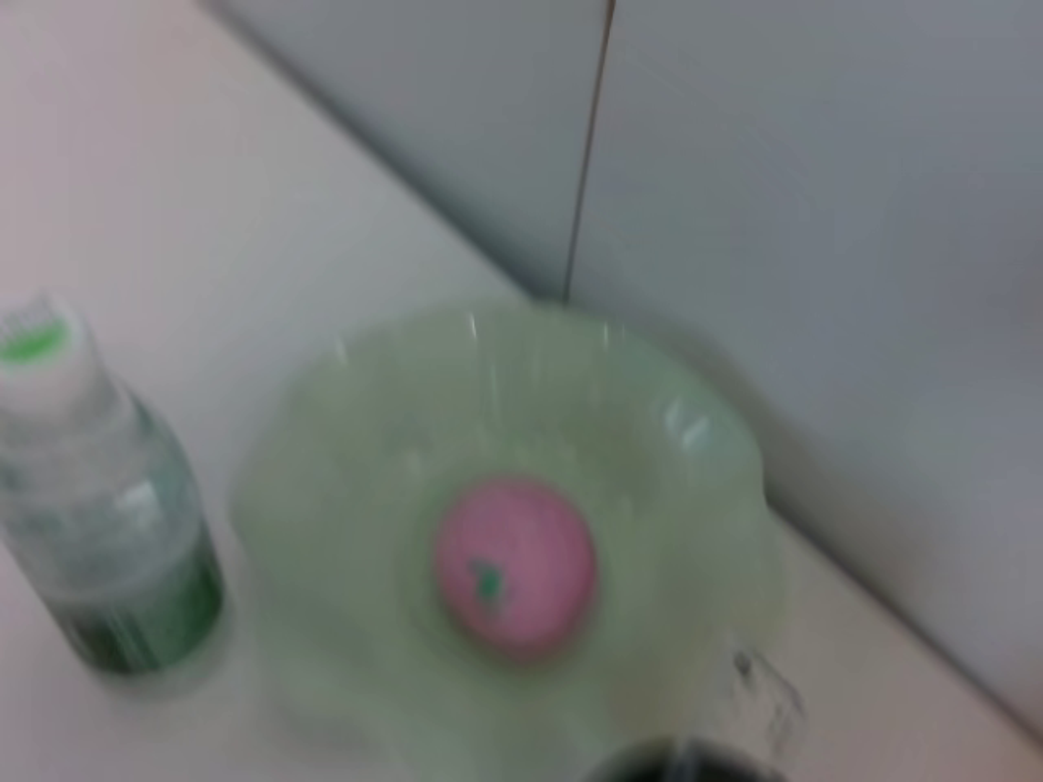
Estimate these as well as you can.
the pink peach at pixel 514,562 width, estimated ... 6.7 centimetres
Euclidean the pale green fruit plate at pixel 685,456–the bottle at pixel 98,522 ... 23.7 centimetres
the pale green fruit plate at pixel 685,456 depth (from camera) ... 43.2 centimetres
